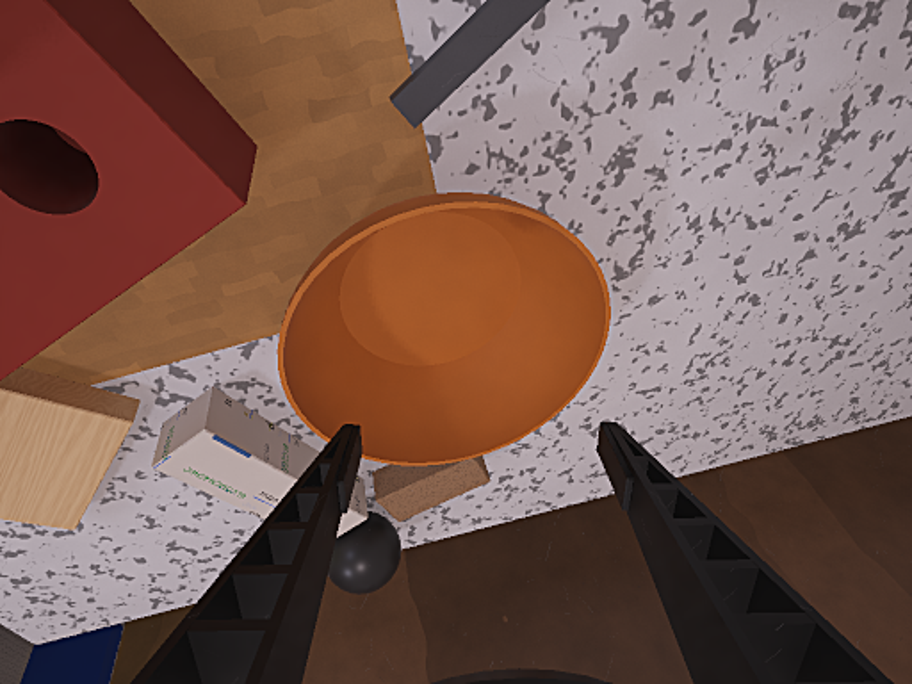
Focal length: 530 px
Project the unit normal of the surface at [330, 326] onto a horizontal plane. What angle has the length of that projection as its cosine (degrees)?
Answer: about 39°
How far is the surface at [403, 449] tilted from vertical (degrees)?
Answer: about 11°
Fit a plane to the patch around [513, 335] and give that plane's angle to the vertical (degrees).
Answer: about 40°
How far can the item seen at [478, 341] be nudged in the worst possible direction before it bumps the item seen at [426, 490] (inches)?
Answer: about 2.1 inches
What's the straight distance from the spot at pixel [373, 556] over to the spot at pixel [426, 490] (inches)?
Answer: about 2.4 inches
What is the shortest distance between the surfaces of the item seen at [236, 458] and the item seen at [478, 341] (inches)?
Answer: about 2.4 inches
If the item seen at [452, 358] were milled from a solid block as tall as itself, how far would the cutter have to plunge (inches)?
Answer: about 2.1 inches
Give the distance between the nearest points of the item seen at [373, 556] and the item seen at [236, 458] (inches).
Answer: about 0.3 inches
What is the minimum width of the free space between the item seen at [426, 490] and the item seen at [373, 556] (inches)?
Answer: about 0.3 inches
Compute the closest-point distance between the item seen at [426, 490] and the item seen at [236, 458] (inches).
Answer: about 0.3 inches
